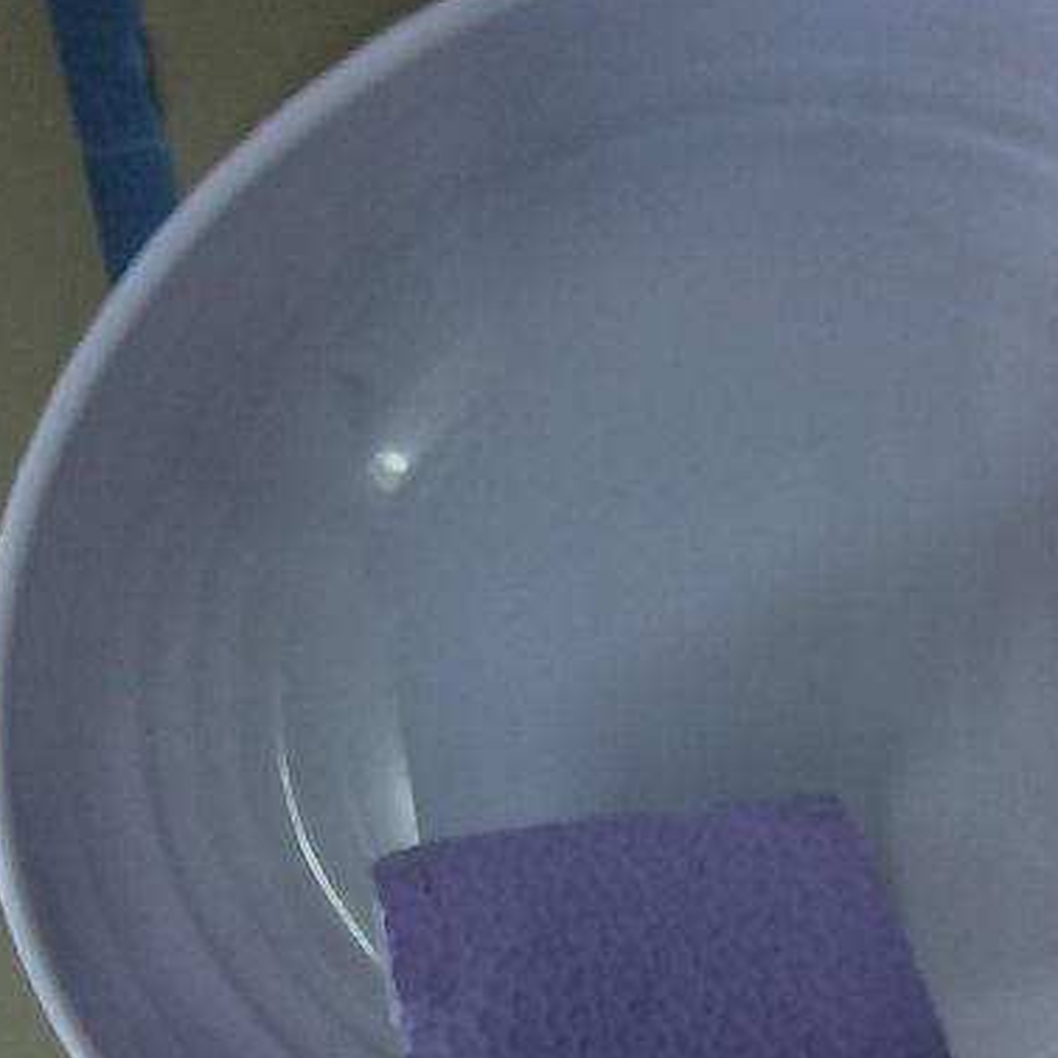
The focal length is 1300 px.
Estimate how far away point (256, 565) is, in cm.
16.3
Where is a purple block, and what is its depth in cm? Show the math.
Position in the image: (635, 997)
Edges: (401, 1040), (910, 954)
Span in the image = √((910 − 401)² + (1040 − 954)²) = 516 px
True span ≈ 5.4 cm
Distance from the camera = focal length × true span ÷ span in the image = 1300 × 5.4 ÷ 516 = 13.6 cm
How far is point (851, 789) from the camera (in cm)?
18.9
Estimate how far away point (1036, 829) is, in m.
0.19
